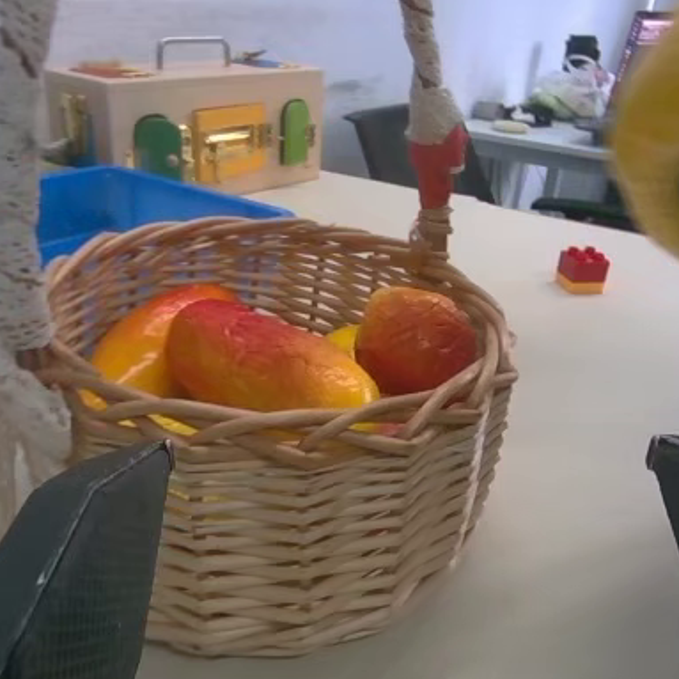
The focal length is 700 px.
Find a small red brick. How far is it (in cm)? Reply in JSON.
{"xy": [582, 268], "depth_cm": 59.8}
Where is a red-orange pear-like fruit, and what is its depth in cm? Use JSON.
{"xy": [413, 339], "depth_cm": 28.4}
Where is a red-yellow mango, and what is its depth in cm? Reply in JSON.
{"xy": [268, 357], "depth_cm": 25.7}
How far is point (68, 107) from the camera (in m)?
0.695
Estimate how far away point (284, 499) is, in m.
0.208
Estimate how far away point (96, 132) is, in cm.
69.2
